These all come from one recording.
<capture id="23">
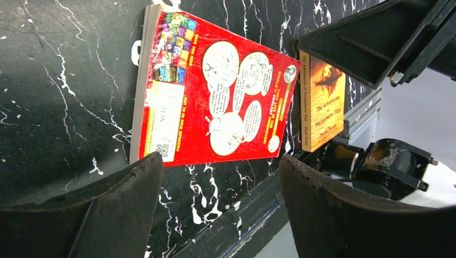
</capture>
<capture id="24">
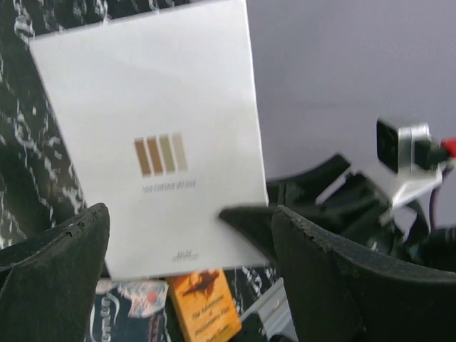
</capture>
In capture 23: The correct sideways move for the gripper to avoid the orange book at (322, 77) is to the left.
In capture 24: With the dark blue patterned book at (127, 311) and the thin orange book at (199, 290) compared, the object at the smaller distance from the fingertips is the dark blue patterned book.
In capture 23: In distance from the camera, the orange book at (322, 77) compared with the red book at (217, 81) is farther.
